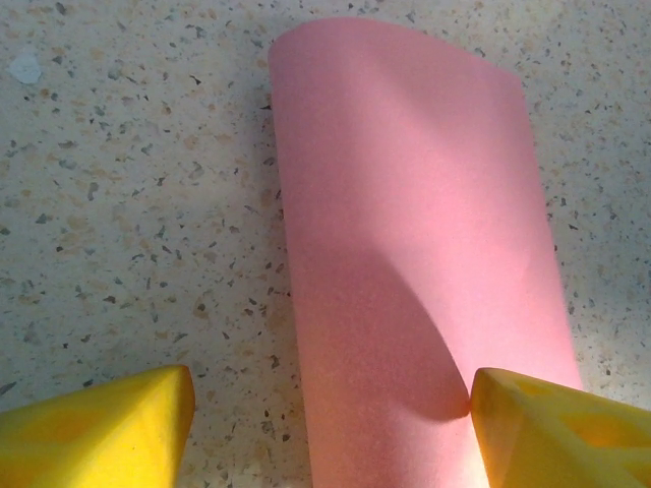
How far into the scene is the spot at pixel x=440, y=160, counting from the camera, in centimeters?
Roughly 10.1 centimeters from the viewpoint.
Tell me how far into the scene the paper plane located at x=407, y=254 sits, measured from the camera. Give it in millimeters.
The camera is 90 millimeters from the paper plane located at x=407, y=254.
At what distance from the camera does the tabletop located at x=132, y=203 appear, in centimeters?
About 10.8 centimeters.
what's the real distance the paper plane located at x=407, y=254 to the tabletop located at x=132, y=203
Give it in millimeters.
75 millimeters
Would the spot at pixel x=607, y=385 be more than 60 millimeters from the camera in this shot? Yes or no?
yes
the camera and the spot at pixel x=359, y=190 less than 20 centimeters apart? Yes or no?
yes
